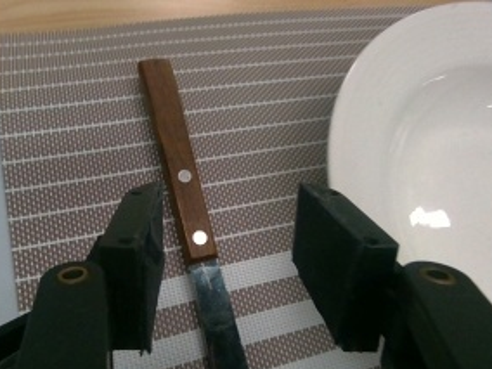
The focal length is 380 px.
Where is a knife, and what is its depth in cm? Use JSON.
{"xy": [226, 357], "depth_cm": 15.0}
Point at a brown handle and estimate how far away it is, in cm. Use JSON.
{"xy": [155, 68], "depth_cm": 18.2}
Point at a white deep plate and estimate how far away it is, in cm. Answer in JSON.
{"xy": [444, 156], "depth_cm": 19.3}
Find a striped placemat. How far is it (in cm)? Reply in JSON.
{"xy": [262, 64], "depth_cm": 20.6}
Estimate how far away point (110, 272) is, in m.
0.076
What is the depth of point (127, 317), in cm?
7.8
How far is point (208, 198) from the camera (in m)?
0.175
